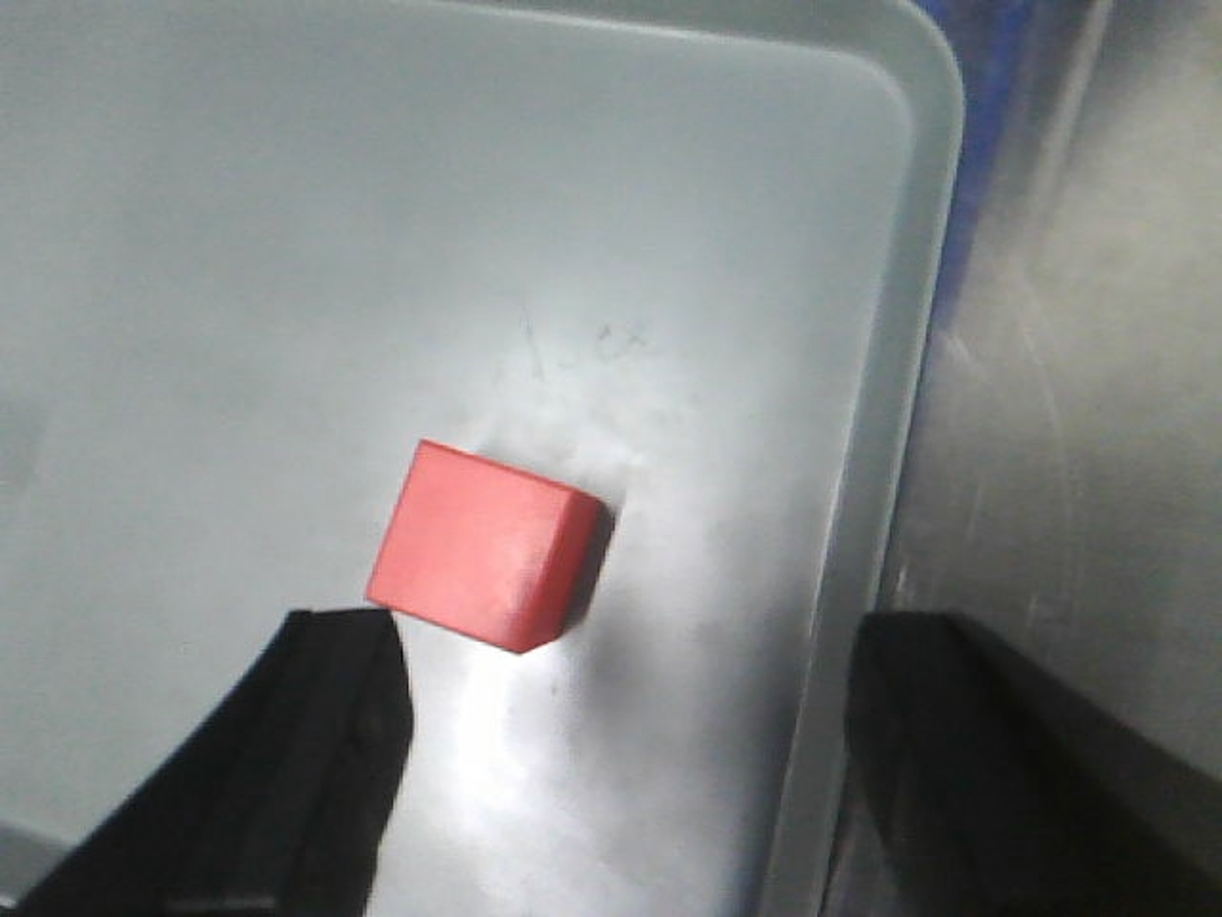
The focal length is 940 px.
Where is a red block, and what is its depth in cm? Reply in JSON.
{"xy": [485, 543], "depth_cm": 19.2}
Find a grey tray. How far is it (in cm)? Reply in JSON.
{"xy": [604, 247], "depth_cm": 24.1}
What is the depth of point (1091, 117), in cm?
23.2
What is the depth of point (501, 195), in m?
0.248
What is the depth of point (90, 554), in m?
0.251
